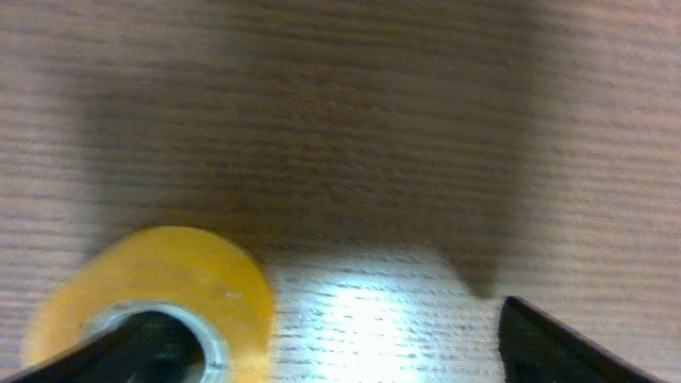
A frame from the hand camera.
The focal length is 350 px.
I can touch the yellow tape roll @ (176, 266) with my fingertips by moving 3.6 centimetres left, 2.5 centimetres up and 1.1 centimetres back.
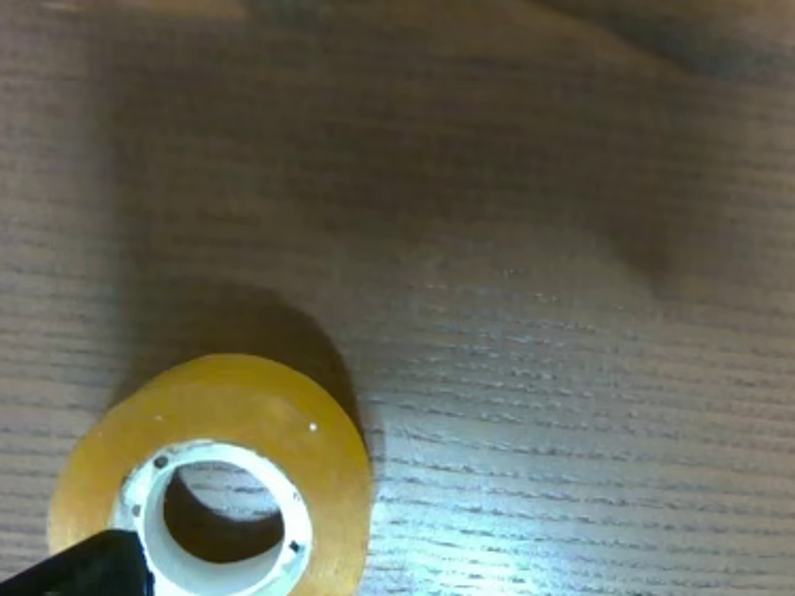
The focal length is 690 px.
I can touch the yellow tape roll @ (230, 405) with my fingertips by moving 3.8 centimetres left, 1.1 centimetres up and 2.6 centimetres forward.
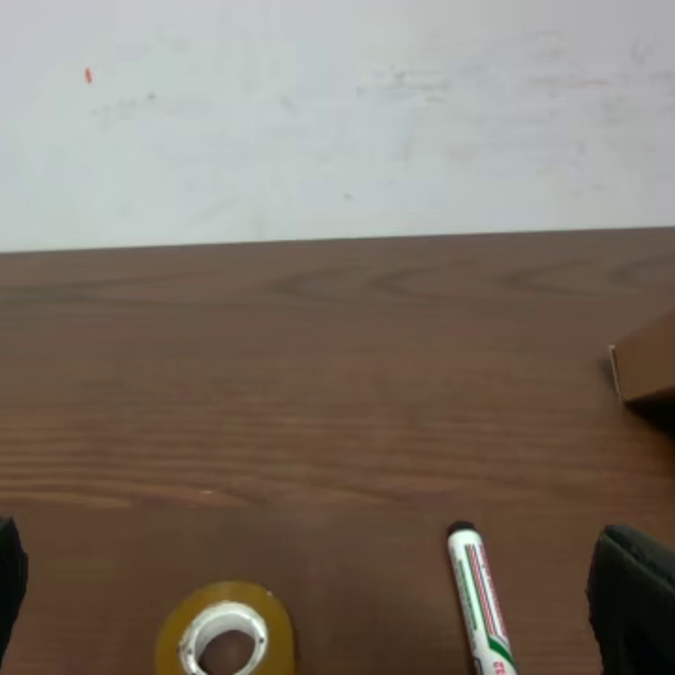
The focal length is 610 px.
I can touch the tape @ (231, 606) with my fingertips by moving 2.9 centimetres left, 13.8 centimetres down and 10.6 centimetres forward.
